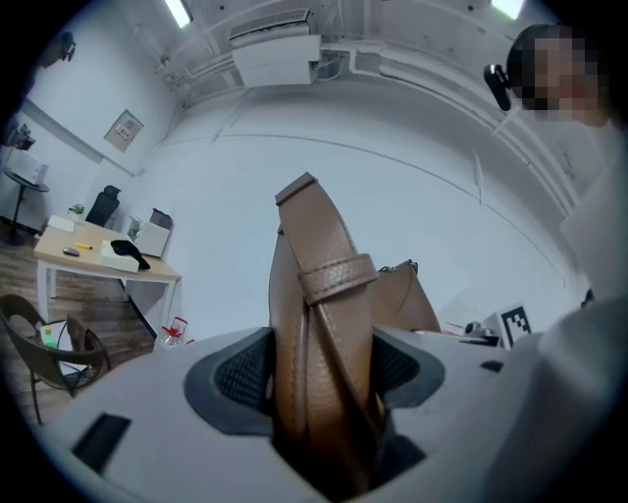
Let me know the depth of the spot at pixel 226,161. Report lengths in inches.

42.2 in

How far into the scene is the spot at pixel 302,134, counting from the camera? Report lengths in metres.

1.044 m

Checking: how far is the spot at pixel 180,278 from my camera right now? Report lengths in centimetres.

89.2 cm

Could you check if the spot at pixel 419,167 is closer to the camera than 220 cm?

yes

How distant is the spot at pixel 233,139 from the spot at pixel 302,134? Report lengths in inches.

28.6 in

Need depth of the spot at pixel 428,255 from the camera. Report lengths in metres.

0.758 m

